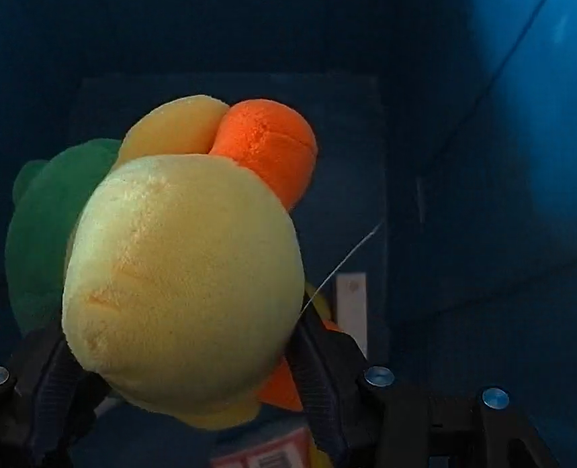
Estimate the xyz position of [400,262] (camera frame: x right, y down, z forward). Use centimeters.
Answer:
(9.1, 2.4, 32.5)

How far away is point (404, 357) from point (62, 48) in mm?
410

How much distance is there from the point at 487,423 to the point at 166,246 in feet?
0.25

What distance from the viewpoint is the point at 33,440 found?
0.06 meters

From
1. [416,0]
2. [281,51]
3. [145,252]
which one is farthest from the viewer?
[281,51]

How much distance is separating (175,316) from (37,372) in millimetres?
33

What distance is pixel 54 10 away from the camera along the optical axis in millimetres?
285

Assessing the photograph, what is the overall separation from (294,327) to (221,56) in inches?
13.04

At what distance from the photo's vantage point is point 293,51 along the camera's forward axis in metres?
0.36

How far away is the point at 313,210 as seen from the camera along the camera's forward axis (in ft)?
1.17

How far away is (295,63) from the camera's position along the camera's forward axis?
0.38m

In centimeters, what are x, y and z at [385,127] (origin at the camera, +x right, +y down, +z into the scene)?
(9.3, -9.6, 37.2)

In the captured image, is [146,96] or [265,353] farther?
[146,96]

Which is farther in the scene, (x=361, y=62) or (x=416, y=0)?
(x=361, y=62)

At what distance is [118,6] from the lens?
0.972 feet

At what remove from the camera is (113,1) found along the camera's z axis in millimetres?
290

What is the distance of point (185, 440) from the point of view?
1.005 ft

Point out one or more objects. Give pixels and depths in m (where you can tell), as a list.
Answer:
- yellow plush duck (183, 286): 0.080 m
- deep blue bin (565, 105)
